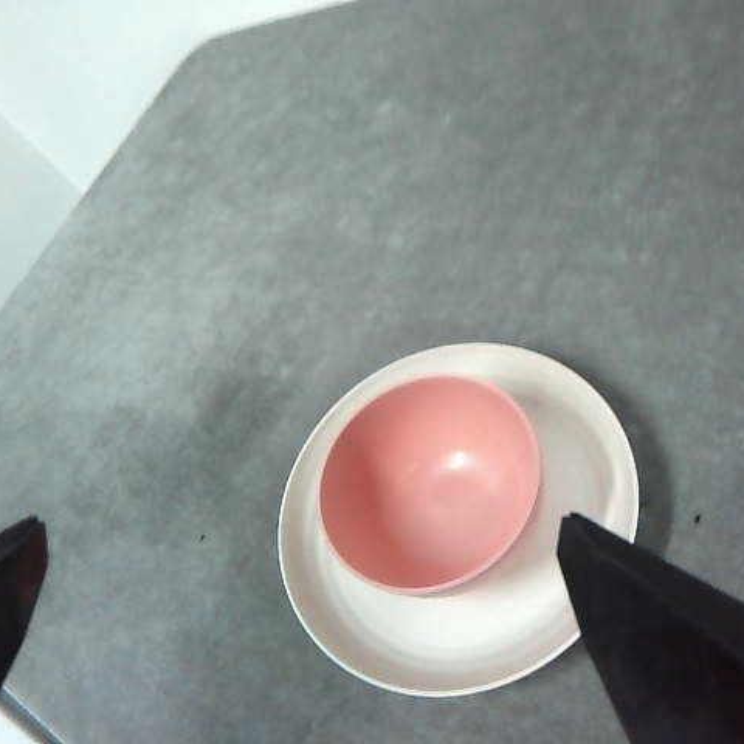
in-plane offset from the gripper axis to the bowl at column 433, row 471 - 3.0in right; 5.3in down
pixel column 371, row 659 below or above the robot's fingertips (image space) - below
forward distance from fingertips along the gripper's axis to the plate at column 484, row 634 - 6.9in
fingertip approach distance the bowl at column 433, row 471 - 10.2in
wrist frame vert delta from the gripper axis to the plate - 7.0in down
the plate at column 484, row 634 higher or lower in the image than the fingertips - lower
